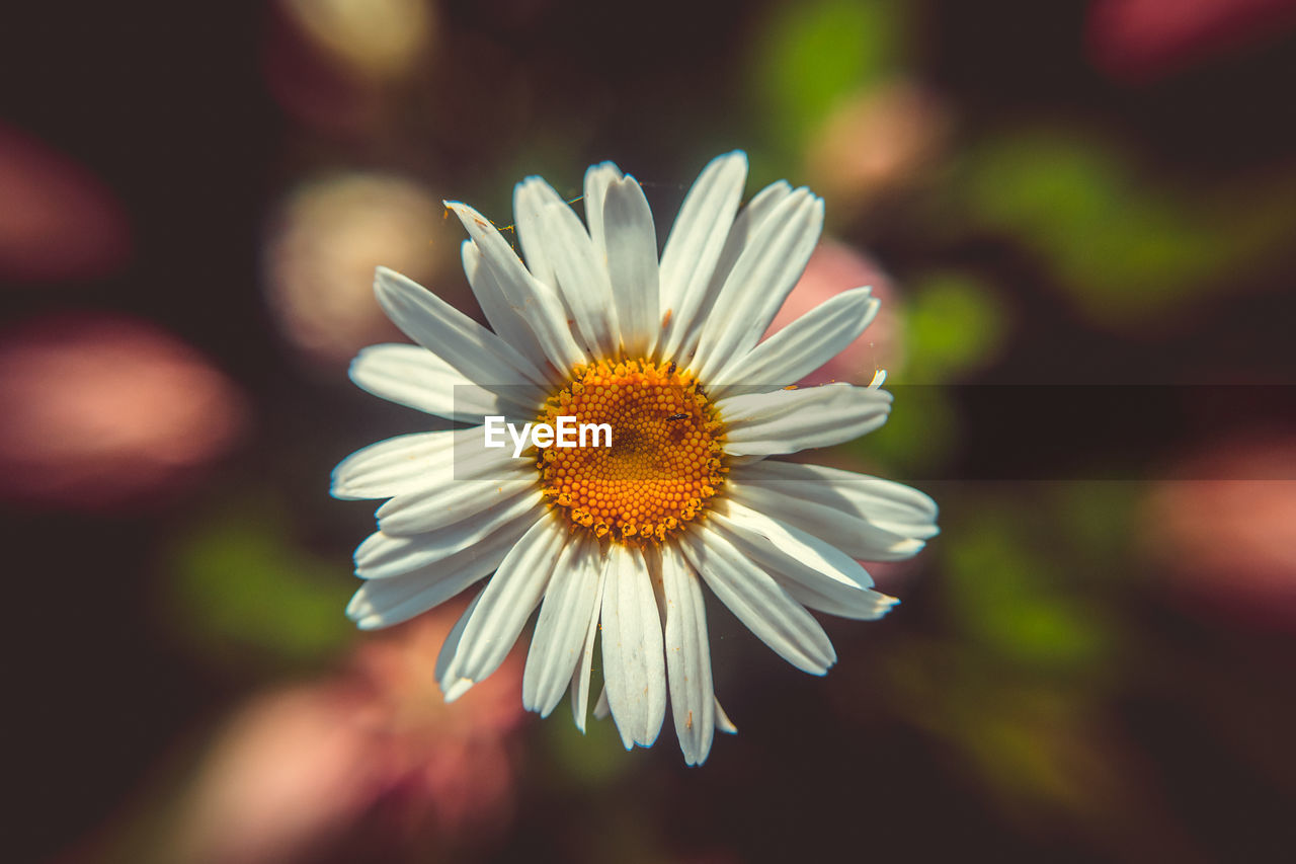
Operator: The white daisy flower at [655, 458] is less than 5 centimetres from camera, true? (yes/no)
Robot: No
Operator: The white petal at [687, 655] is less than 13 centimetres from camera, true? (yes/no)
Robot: Yes
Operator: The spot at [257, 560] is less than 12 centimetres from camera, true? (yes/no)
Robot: Yes
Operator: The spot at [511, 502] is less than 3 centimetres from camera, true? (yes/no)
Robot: No
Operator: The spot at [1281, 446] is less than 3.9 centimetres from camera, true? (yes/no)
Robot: No
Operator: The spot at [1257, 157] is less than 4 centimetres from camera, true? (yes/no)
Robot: No
